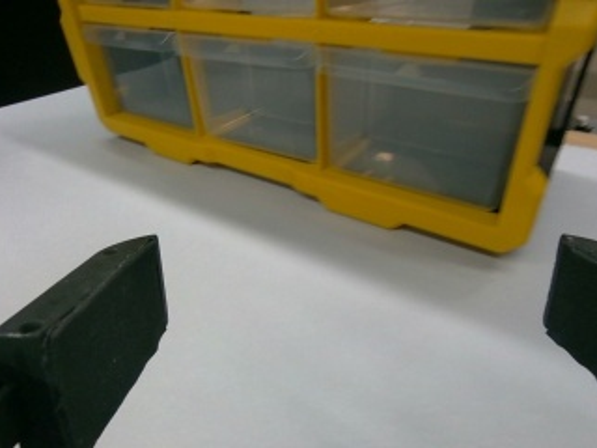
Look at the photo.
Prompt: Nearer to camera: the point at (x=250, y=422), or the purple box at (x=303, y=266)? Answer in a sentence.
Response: I don't see the purple box anywhere in the frame.

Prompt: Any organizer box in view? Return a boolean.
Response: true

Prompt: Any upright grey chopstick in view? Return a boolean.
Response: false

